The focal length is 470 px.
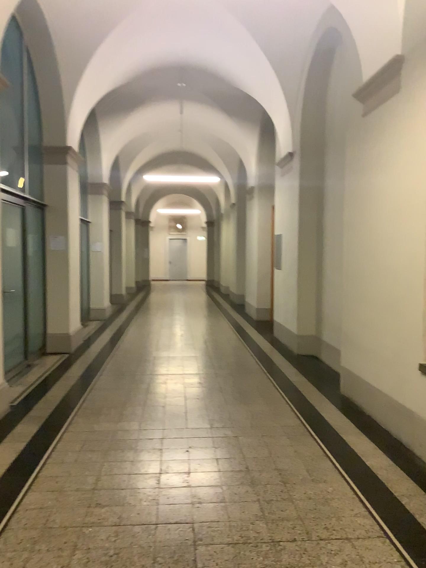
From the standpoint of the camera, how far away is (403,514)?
2682mm

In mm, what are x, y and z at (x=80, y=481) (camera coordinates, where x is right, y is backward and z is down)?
(-851, -3037, 1311)

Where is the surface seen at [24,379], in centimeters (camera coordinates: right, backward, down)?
(-184, -462, 99)

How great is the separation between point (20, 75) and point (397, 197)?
3611mm

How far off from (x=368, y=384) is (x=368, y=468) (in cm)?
129

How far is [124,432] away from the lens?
387 centimetres

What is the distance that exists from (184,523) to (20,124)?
3.93 m

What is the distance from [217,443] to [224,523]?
108 cm

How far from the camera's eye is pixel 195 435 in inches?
151

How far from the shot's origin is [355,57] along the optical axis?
4680 mm

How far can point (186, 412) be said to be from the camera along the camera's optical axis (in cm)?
435

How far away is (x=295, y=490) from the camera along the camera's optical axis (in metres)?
2.94

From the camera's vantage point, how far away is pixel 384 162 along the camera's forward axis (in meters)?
4.07

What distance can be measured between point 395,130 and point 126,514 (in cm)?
343

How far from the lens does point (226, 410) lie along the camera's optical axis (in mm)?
4418

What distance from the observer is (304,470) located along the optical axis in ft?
10.5

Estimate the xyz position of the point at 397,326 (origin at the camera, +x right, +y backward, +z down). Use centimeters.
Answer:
(148, -378, 39)

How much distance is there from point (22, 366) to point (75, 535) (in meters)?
2.83
